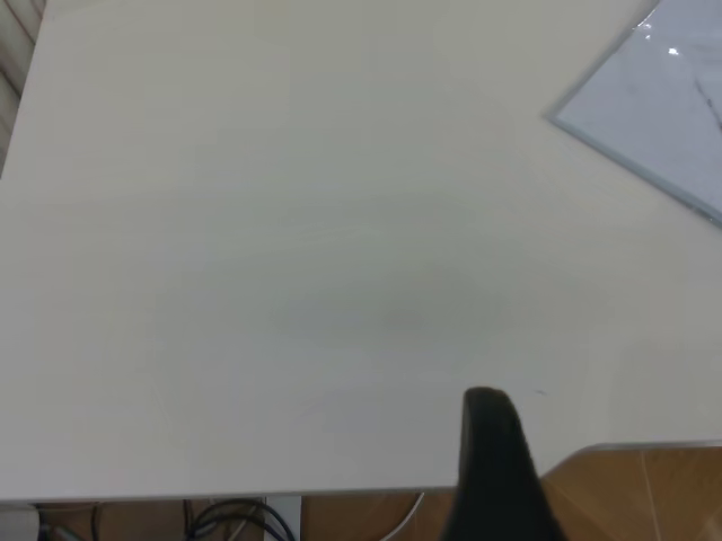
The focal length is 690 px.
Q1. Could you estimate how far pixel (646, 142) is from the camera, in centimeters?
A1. Maybe 55.0 cm.

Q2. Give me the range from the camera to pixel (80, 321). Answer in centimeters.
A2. Its depth is about 51.1 cm.

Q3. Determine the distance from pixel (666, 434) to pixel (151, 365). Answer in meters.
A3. I get 0.351 m.

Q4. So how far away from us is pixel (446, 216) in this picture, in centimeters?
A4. It's about 53.4 cm away.

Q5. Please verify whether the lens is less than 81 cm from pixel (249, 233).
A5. Yes

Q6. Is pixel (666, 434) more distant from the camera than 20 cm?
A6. Yes

